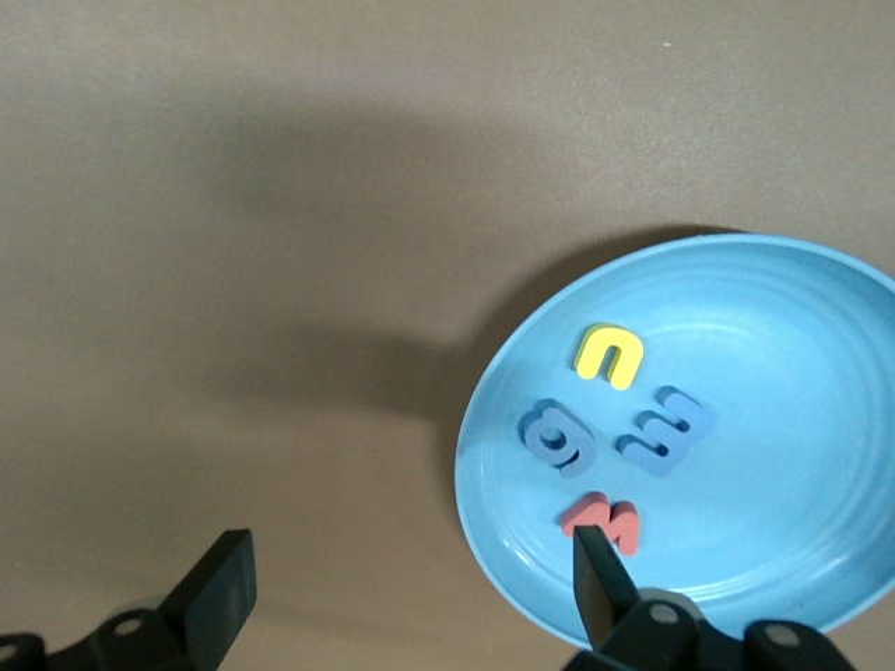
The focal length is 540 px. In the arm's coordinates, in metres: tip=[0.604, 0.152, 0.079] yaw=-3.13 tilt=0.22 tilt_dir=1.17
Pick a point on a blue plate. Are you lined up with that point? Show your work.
Blue plate: at (769, 523)
Going straight down, the gripper lands at: (440, 414)
Offset right in the picture ≈ 0.148 m
Offset up in the picture ≈ -0.050 m
Picture right, in the arm's axes = (cos(yaw), sin(yaw)) = (cos(-3.13), sin(-3.13)) = (-1.000, -0.012)
Picture up, in the arm's axes = (-sin(yaw), cos(yaw)) = (0.012, -1.000)
Move = offset right × picture right + offset up × picture up = 0.148 × (-1.000, -0.012) + (-0.050) × (0.012, -1.000) = (-0.149, 0.048) m
Goal = tip + move = (0.604, 0.152) + (-0.149, 0.048) = (0.455, 0.200) m
Distance to move = √((-0.149)² + 0.048²) = 0.157 m
Lined up (within 0.02 m)? 0.157 ≥ 0.02, so no
